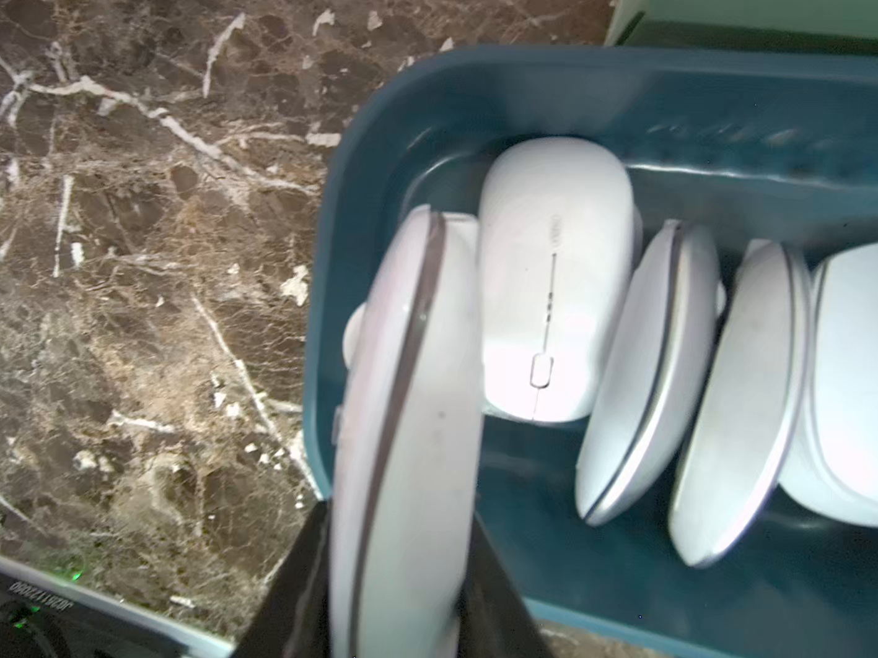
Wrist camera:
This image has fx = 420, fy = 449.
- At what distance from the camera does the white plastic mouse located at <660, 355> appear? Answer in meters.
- Approximately 0.135 m.
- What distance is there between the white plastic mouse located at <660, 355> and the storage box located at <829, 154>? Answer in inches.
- 3.8 in
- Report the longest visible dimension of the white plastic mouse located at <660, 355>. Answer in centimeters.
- close to 10.1 cm
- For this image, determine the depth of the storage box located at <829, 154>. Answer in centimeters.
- 14.9 cm or so.
